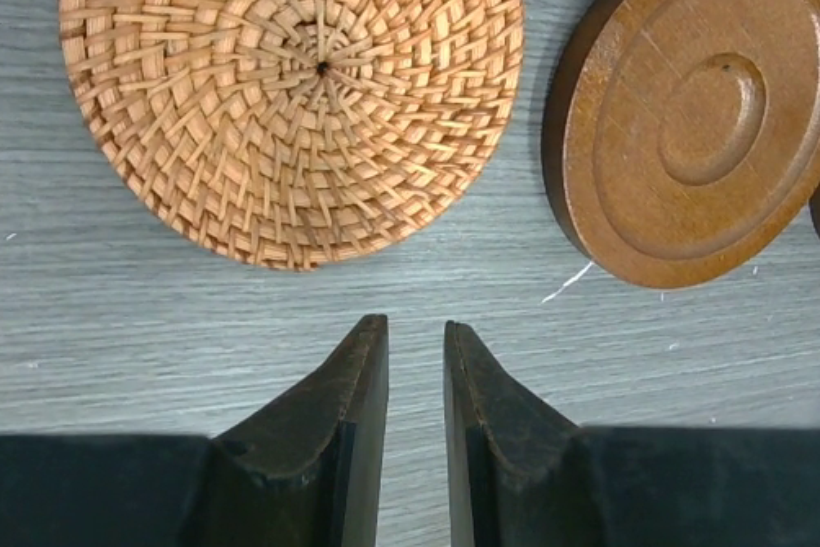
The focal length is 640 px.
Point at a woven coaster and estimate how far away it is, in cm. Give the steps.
Position in the image: (293, 35)
Endpoints: (67, 66), (518, 66)
Size in pixels = 518 - 67 = 451 px
Real size ≈ 10.4 cm
Distance from the camera = focal length × real size / size in pixels = 640 × 10.4 / 451 = 14.8 cm
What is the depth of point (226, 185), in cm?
15.1
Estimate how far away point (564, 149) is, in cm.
17.5
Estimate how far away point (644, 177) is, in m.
0.192
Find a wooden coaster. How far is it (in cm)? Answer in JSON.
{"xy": [703, 84], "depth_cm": 19.0}
